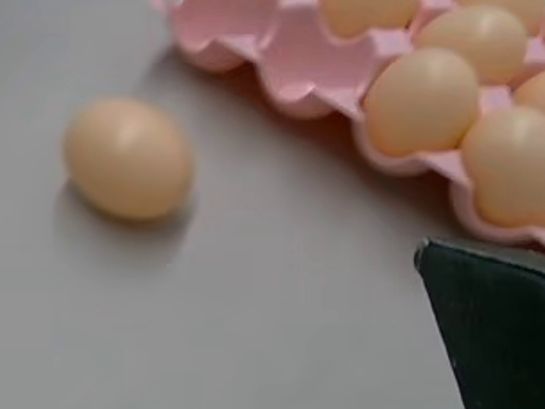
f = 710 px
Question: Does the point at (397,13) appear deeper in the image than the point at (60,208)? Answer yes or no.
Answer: Yes

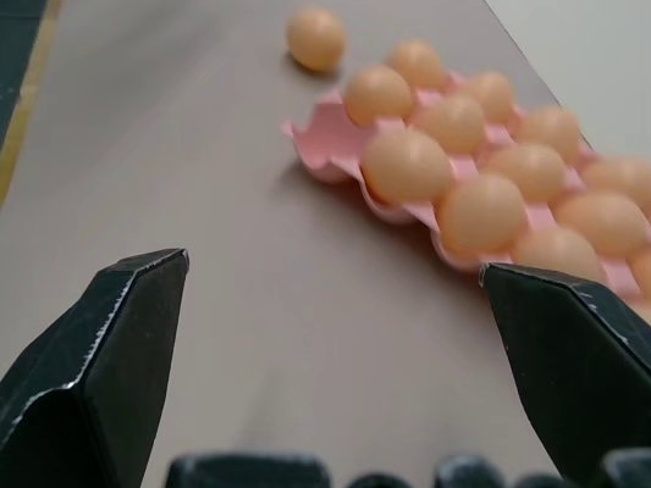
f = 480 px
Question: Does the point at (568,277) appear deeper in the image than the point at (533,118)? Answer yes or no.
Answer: No

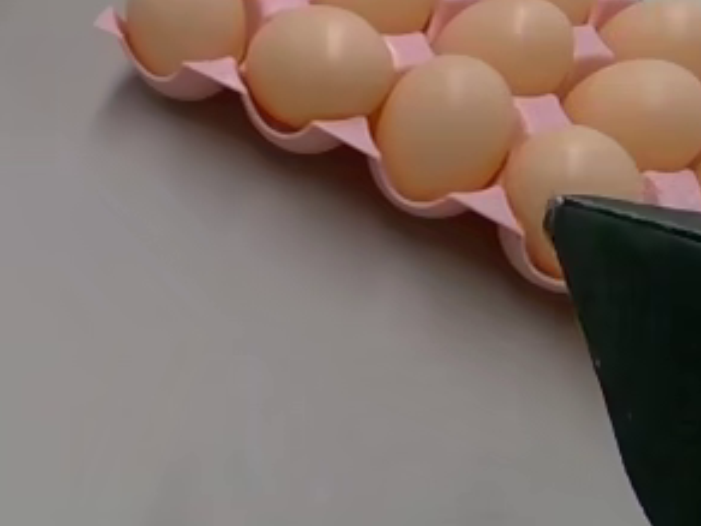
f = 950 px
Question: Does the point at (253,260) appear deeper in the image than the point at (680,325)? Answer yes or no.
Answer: Yes

